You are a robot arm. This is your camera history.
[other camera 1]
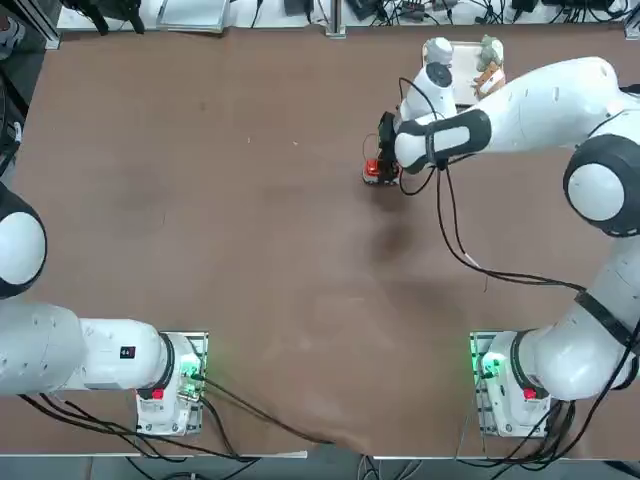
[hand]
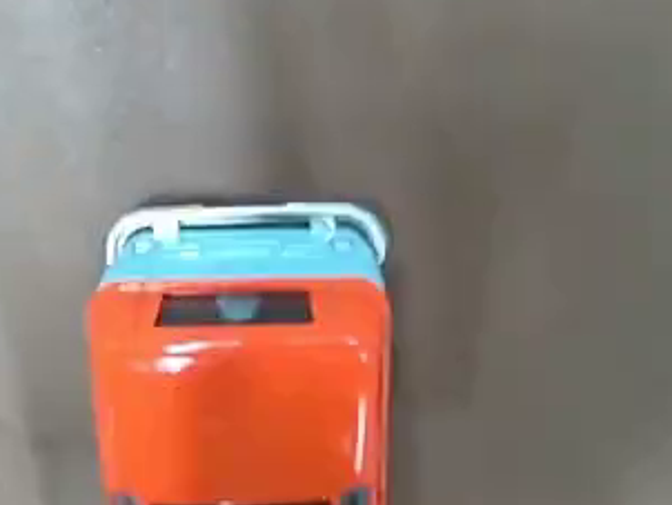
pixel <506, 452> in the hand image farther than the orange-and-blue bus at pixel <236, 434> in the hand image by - 0.07 m.
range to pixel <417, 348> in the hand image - 0.17 m.
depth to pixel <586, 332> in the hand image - 0.18 m.
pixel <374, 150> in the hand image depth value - 0.16 m.
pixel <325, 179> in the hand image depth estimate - 0.16 m.
